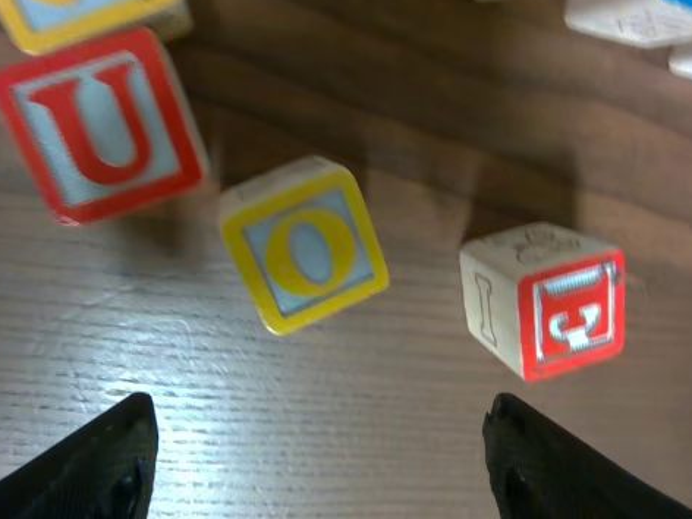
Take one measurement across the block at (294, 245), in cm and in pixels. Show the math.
Real size ≈ 2.9 cm
Edges: (239, 269), (367, 214)
Size in pixels = √((367 - 239)² + (269 - 214)²) = 139 px
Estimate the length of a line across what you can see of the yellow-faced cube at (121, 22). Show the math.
Real size ≈ 3.7 cm
Edges: (3, 22), (191, 22)
Size in pixels = 191 - 3 = 188 px
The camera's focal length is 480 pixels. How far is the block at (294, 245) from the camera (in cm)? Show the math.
Distance = focal length × real size / size in pixels = 480 × 2.9 / 139 = 10.0 cm
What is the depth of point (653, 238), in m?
0.15
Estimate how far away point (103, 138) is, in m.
0.09
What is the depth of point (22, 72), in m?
0.08
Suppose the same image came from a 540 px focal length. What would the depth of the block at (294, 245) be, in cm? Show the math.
Distance = focal length × real size / size in pixels = 540 × 2.9 / 139 = 11.3 cm
